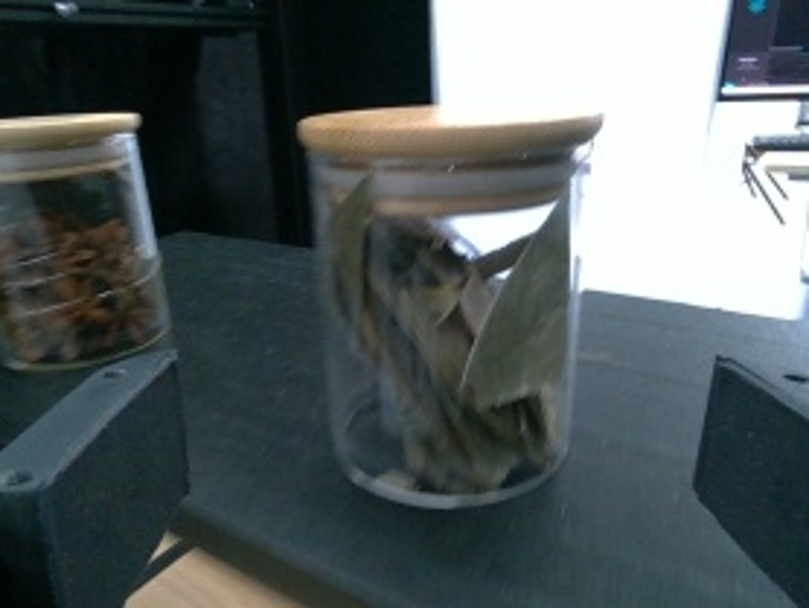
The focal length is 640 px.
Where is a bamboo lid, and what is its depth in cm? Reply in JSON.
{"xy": [397, 132], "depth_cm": 11.8}
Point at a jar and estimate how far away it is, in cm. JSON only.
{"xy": [443, 187], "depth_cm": 12.2}
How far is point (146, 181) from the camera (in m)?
1.370
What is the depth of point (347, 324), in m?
0.143
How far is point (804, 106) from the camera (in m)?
1.555
